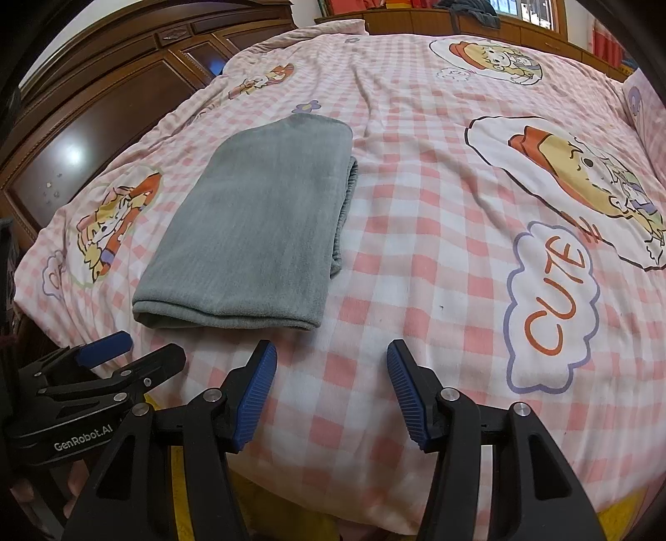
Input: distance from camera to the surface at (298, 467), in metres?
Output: 0.109 metres or so.
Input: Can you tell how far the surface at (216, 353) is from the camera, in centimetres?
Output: Maybe 14.8 centimetres.
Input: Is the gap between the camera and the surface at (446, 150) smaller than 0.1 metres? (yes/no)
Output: No.
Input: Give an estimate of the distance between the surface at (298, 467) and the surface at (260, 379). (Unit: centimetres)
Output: They're about 6.5 centimetres apart.
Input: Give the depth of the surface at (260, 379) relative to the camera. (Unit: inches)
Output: 3.6 inches from the camera.
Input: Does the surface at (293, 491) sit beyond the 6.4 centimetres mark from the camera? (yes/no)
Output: Yes.
